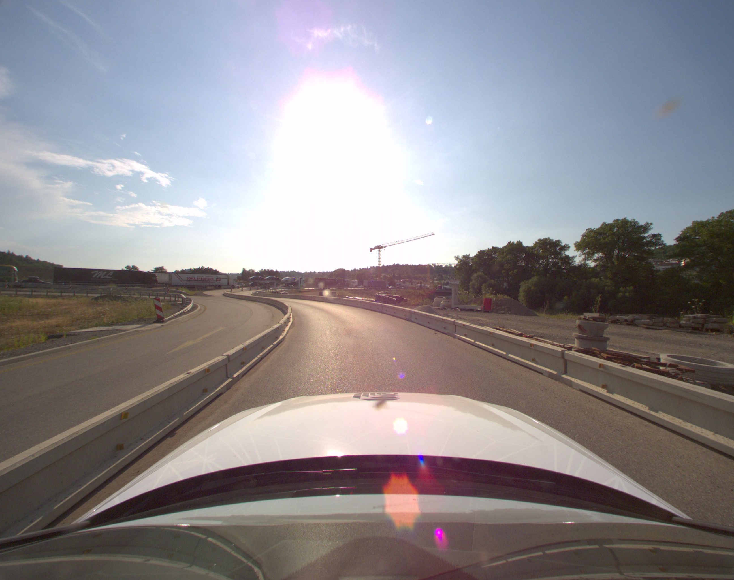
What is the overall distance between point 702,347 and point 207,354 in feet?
41.5

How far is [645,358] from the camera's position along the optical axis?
4995mm

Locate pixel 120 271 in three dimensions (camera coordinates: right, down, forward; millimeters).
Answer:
(-56802, -3808, 62047)

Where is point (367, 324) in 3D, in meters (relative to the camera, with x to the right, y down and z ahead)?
(-0.19, 1.48, 11.44)

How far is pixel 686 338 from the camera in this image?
8.35 m

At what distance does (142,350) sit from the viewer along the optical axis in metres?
7.32

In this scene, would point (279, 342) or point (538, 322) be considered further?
point (538, 322)

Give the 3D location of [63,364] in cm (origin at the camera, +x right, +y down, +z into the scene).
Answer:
(-690, 166, 613)

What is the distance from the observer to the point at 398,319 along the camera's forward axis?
12.7 metres

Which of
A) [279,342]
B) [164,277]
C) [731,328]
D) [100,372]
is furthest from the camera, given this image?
[164,277]

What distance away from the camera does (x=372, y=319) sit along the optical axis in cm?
1311

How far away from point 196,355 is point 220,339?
7.50 ft

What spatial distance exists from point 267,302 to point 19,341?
1729 cm

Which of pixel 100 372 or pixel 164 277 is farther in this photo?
pixel 164 277

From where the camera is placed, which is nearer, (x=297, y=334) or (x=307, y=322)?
(x=297, y=334)

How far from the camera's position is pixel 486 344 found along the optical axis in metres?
6.53

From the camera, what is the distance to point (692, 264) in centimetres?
7797

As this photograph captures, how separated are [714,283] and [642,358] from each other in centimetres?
11044

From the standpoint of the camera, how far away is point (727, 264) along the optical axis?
6866cm

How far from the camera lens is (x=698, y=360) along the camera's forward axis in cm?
448

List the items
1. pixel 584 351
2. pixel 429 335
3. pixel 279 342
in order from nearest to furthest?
pixel 584 351 → pixel 279 342 → pixel 429 335

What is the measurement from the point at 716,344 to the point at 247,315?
64.0 ft

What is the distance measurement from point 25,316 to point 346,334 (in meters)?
22.1
